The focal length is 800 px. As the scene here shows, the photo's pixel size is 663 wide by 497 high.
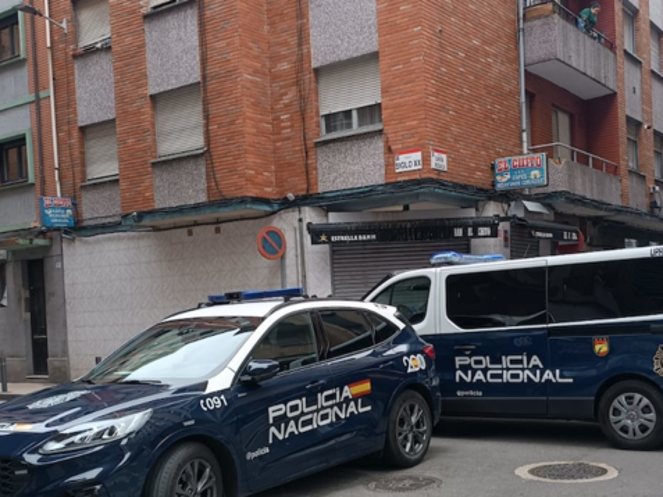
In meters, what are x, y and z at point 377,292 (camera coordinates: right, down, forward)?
(0.55, 0.53, 9.54)

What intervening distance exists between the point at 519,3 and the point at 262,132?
6.07m

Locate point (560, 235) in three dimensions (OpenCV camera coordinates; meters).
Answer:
(4.71, -0.27, 16.05)

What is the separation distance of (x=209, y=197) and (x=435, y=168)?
4.49m

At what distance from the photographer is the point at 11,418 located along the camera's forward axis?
17.9 feet

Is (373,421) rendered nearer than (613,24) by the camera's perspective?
Yes

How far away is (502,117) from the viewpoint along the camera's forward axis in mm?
15809

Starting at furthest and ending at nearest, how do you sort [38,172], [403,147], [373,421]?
[38,172], [403,147], [373,421]

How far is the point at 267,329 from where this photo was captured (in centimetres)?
635

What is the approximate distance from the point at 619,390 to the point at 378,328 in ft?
8.32

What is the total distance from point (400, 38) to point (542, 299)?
23.2 feet

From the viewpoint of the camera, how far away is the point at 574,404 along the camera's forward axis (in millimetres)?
8019

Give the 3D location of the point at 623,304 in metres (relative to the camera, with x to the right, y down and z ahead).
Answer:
(2.91, 0.56, 7.71)

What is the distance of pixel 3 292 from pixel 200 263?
669 cm

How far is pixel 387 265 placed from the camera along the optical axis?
1519 cm

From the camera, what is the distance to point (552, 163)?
15605 millimetres

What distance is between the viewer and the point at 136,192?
55.6 ft

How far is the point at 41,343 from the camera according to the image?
19.9 meters

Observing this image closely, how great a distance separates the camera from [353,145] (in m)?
14.5

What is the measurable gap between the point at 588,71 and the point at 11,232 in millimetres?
14123

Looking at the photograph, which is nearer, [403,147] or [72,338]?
[403,147]

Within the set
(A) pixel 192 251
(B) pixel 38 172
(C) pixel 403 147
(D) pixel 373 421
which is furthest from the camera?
(B) pixel 38 172
